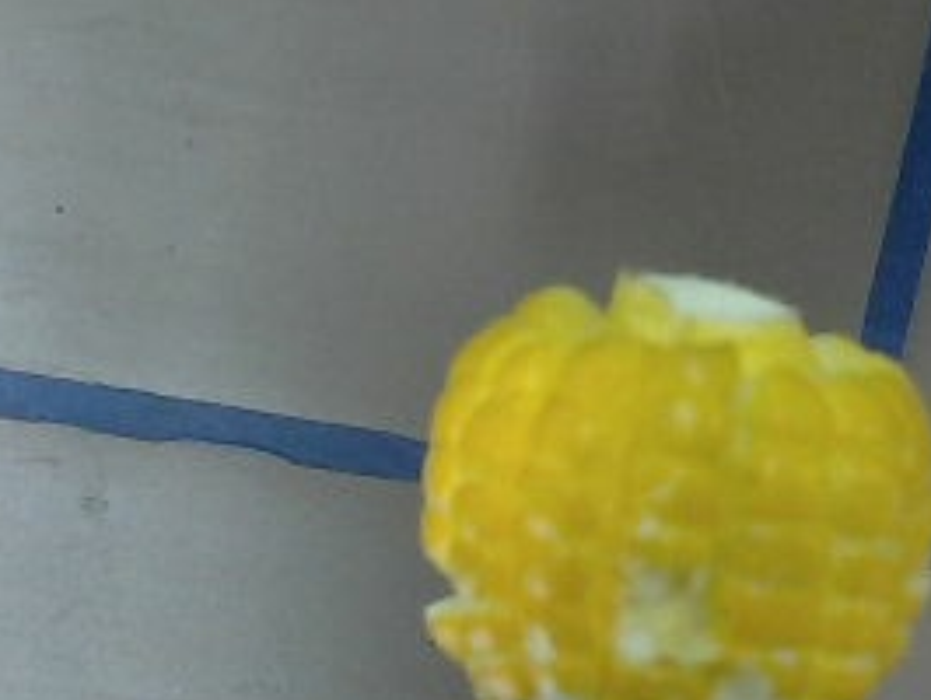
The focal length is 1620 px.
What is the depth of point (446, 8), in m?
0.328
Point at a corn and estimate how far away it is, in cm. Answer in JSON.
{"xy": [680, 523], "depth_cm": 13.0}
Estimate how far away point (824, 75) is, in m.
0.336
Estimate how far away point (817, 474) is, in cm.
13.3
